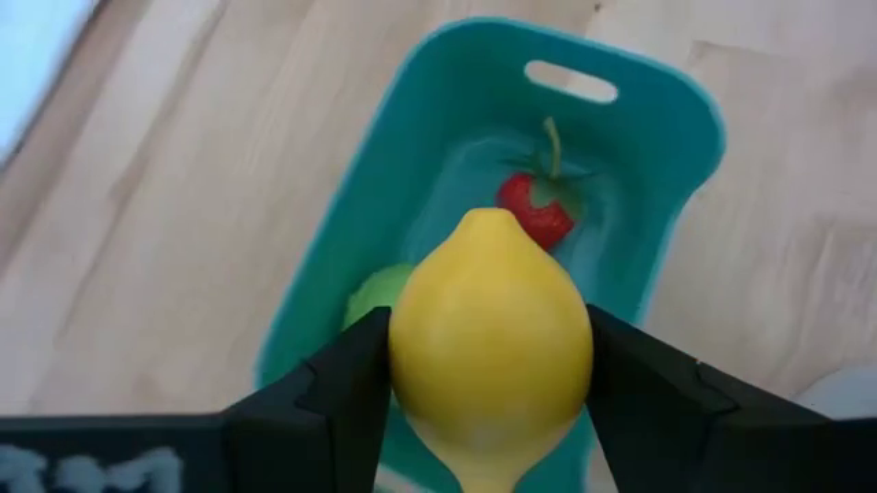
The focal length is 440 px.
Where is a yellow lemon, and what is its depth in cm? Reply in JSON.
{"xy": [489, 348], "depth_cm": 7.7}
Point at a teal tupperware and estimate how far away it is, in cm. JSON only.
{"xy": [673, 178], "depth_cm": 14.6}
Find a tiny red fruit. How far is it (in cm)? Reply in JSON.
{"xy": [539, 206], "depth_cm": 16.0}
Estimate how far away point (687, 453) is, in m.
0.063
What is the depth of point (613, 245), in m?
0.177
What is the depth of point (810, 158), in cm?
18.2
